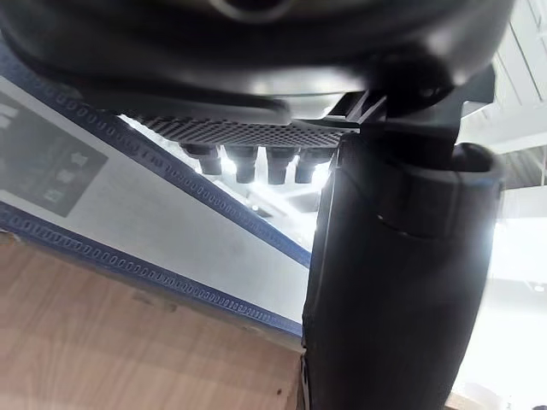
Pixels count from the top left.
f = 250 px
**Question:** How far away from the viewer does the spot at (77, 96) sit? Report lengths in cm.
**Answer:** It's 5.1 cm away.

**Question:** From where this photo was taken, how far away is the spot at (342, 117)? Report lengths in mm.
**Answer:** Maybe 77 mm.

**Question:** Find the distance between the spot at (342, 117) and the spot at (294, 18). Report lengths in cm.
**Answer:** My estimate is 4.3 cm.

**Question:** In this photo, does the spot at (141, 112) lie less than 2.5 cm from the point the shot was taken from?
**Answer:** no

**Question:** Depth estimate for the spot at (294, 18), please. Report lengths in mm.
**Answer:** Somewhere near 37 mm.

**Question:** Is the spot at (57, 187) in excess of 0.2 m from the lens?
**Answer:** no

